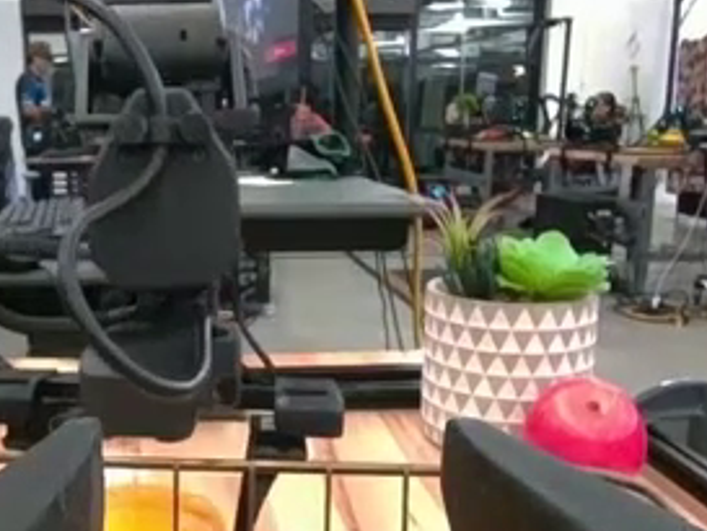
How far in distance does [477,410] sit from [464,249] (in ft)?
0.398

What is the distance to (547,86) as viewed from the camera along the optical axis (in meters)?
5.773

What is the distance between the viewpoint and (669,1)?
18.743ft

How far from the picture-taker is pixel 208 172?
33.0 cm

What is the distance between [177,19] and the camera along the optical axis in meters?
0.387

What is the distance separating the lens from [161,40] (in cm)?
38.0

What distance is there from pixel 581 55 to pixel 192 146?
5.851 metres

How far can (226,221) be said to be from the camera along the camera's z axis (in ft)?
1.098

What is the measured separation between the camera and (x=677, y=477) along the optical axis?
61.8 cm

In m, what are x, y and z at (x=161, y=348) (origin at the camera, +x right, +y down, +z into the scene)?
(-0.082, 0.035, 0.349)

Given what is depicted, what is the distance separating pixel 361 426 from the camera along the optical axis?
0.718 meters

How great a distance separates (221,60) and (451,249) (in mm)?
322

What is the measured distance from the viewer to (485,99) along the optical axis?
5.705 metres

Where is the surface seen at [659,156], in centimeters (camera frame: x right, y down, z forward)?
(162.4, -58.4, 493.7)

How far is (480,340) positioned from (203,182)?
13.94 inches

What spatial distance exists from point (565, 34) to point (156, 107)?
229.73 inches

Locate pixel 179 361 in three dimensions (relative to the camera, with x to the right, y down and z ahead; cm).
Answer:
(-7.4, 4.1, 35.1)

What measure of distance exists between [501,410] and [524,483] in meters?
0.572
